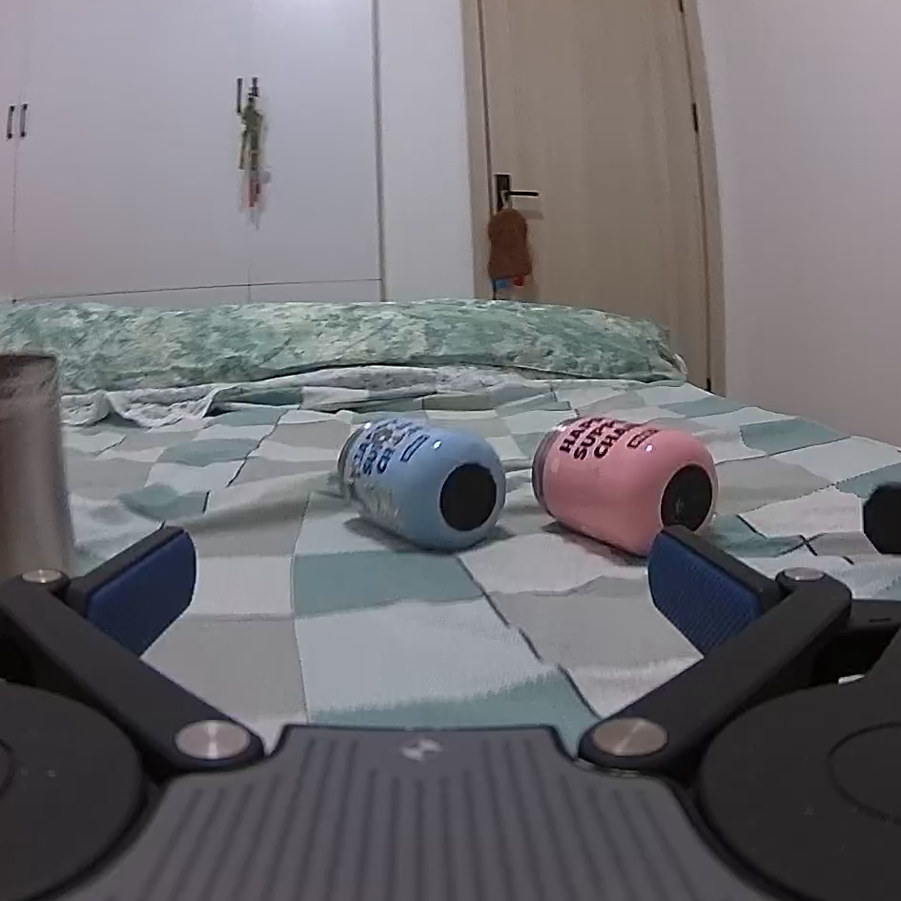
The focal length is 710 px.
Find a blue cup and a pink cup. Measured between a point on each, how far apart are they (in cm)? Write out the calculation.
Blue cup: at (423, 484), depth ≈ 43.3 cm
Pink cup: at (624, 484), depth ≈ 39.6 cm
Gap in the image plane ≈ 11.6 cm
Depth gap = 43.3 − 39.6 = 3.7 cm
Total distance = √(gap in the image plane² + depth gap²) = √(11.6² + 3.7²) = 12.2 cm
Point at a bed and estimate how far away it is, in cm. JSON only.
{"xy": [333, 608], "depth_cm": 34.6}
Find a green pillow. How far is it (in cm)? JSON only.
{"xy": [256, 341], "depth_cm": 110.7}
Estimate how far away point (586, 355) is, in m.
1.146
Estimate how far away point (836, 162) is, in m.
1.736
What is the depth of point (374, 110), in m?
2.226
